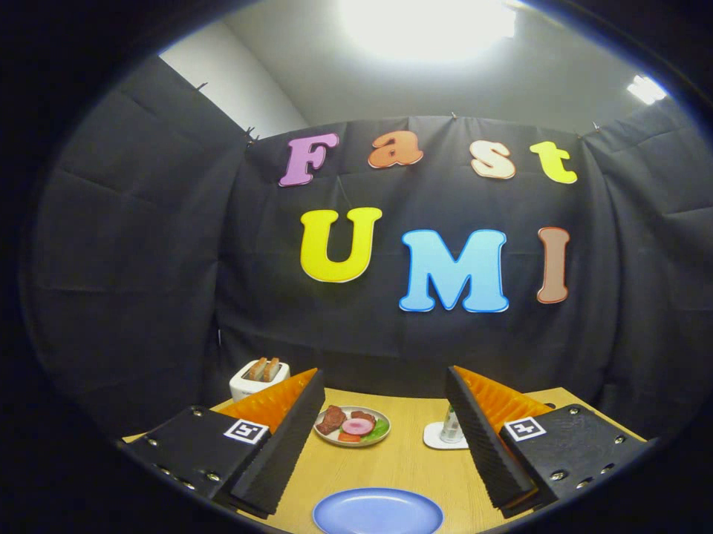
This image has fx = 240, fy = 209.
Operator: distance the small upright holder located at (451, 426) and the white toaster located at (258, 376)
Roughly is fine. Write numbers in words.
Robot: forty-nine centimetres
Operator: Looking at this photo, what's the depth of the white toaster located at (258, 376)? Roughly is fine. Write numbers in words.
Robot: fifty-three centimetres
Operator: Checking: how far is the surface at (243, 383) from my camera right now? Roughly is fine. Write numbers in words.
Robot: forty-seven centimetres
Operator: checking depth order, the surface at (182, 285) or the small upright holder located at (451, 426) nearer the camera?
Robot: the small upright holder located at (451, 426)
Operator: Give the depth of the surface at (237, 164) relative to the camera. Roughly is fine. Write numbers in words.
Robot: one hundred fifteen centimetres
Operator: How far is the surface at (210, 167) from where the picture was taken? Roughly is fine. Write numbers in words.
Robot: ninety-nine centimetres
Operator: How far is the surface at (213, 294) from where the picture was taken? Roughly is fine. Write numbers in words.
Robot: one hundred eight centimetres
